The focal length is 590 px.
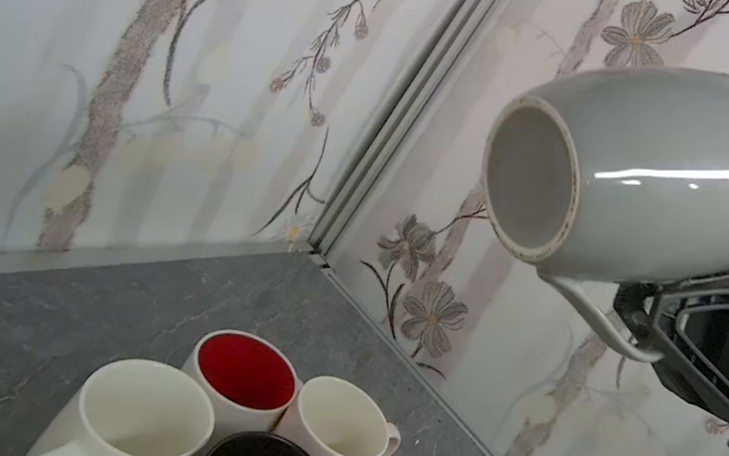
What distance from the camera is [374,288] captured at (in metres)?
0.939

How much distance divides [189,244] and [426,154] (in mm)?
335

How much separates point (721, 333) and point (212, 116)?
22.89 inches

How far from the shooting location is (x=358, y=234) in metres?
0.955

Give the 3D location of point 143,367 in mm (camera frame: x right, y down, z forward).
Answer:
(-139, 86, 450)

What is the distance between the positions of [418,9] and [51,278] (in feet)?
1.664

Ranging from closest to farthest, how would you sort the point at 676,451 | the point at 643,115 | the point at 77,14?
the point at 643,115 → the point at 77,14 → the point at 676,451

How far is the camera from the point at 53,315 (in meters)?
0.575

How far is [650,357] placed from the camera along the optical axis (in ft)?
0.733

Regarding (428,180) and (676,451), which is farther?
(428,180)

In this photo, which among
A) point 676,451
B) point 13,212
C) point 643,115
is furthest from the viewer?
point 676,451

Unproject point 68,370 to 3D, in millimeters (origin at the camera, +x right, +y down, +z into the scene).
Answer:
(-218, 102, 538)

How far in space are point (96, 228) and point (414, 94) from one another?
1.413 ft

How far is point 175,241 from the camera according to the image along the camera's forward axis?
2.558ft

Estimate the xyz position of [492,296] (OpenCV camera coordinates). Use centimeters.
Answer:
(19.0, 9.2, 83.1)

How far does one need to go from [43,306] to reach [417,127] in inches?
20.00

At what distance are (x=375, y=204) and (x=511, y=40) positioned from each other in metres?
0.314

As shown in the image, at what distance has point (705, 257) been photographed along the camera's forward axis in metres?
0.196

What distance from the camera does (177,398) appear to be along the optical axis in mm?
456

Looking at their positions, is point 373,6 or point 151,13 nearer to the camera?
point 151,13

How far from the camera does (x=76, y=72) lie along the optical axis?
0.570 metres

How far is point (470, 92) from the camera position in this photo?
0.846 m

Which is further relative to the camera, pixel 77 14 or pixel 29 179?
pixel 29 179
